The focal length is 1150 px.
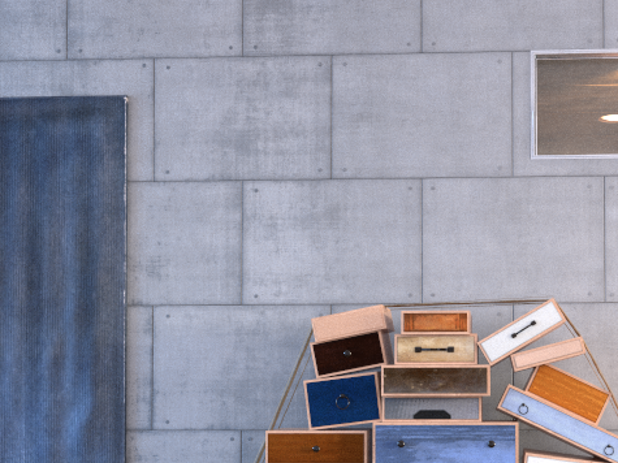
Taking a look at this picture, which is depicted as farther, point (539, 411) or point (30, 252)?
point (30, 252)

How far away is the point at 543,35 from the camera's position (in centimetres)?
640

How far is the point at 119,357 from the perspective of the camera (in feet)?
21.4

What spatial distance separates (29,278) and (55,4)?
1.56 meters

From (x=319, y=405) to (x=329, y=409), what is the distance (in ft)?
0.18

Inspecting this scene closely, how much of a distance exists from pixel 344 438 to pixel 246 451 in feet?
3.06

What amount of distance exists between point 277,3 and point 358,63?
569 mm

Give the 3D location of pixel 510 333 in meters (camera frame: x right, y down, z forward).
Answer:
(0.96, 0.48, 5.44)

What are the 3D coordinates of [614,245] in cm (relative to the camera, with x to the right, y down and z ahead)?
(166, 7, 618)

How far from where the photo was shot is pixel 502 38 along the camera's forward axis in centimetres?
644

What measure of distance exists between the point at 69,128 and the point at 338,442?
2.45 meters

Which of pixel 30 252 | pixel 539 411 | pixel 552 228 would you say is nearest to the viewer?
pixel 539 411

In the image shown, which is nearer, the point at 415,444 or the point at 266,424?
the point at 415,444

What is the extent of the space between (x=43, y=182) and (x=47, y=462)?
5.13 ft

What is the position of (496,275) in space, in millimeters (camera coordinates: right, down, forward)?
(1025, 235, 6264)

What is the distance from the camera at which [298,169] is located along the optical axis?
6.52 meters

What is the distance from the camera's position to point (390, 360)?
5.87m

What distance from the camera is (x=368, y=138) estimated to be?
6483 mm

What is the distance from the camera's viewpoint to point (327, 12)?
6616 mm

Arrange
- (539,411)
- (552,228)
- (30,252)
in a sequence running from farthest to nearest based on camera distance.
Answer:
(30,252) → (552,228) → (539,411)

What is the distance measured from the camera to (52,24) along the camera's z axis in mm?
6863

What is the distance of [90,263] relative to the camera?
660cm
